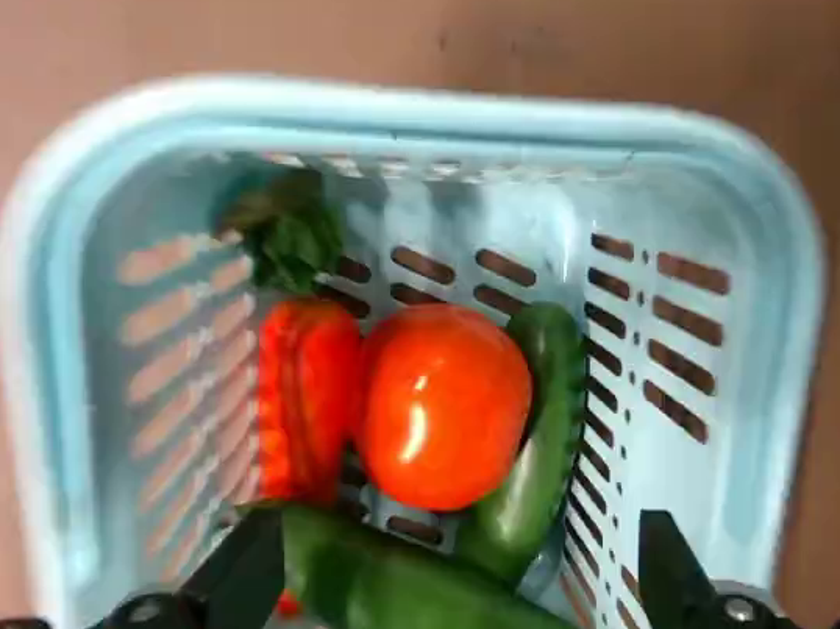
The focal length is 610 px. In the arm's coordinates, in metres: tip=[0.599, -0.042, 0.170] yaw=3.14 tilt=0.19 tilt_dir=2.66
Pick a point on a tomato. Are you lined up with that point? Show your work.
Tomato: pixel (445, 406)
Spot straight below the gripper: (440, 397)
Error right in the image ≈ 0.002 m
Error up in the image ≈ -0.004 m
Image right, in the arm's axes = (cos(yaw), sin(yaw)) = (cos(3.14), sin(3.14)) = (-1.000, 0.002)
Image up, in the arm's axes = (-sin(yaw), cos(yaw)) = (-0.002, -1.000)
Move = error right · image right + error up · image up = 0.002 · (-1.000, 0.002) + (-0.004) · (-0.002, -1.000) = (-0.002, 0.004) m
Goal = tip + move = (0.599, -0.042) + (-0.002, 0.004) = (0.597, -0.038) m
Distance to move = √((-0.002)² + 0.004²) = 0.004 m
Lined up (within 0.02 m)? 0.004 < 0.02, so yes
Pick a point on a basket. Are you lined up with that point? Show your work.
Basket: pixel (747, 397)
Spot straight below the gripper: (440, 397)
Error right in the image ≈ 0.088 m
Error up in the image ≈ 0.019 m
Image right, in the arm's axes = (cos(yaw), sin(yaw)) = (cos(3.14), sin(3.14)) = (-1.000, 0.002)
Image up, in the arm's axes = (-sin(yaw), cos(yaw)) = (-0.002, -1.000)
Move = error right · image right + error up · image up = 0.088 · (-1.000, 0.002) + 0.019 · (-0.002, -1.000) = (-0.088, -0.019) m
Goal = tip + move = (0.599, -0.042) + (-0.088, -0.019) = (0.511, -0.061) m
Distance to move = √((-0.088)² + (-0.019)²) = 0.090 m
Lined up (within 0.02 m)? 0.090 ≥ 0.02, so no
